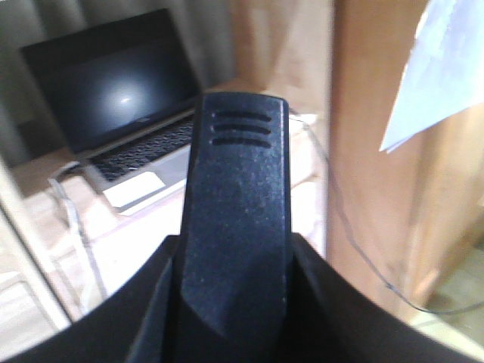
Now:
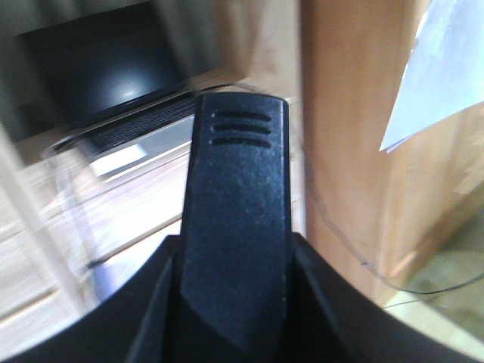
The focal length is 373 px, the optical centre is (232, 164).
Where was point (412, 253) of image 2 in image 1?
[435, 271]
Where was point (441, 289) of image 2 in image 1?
[462, 307]
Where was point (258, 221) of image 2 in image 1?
moved
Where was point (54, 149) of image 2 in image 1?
[60, 175]
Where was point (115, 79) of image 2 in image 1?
[126, 95]
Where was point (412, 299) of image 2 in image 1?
[435, 319]
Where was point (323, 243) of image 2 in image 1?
[342, 262]
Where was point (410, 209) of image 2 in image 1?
[439, 229]
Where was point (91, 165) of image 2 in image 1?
[103, 195]
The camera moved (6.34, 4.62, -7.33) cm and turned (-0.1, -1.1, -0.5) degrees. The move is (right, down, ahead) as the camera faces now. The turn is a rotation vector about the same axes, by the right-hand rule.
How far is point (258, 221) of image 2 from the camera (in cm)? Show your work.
Same point in image 1: it moved, so can't triangulate
Estimated depth ≈ 10.3 cm
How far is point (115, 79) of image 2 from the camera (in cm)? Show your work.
Same point in image 1: (126, 95)
Lens distortion: small
Without the rotation = (126, 95) rotated by (0.1, 1.1, 0.5) degrees = (134, 94)
Disparity in x = 134 − 115 = 19 px
Pixels from centre = 134 − 232 = -98 px
Depth = (focal length × move right − pixels from centre × move ahead) / disparity = (373 × 6.34 − (-98) × (-7.33)) / 19 = (2364.82 − 718.34) / 19 = 1646.48 / 19 = 86.7 cm
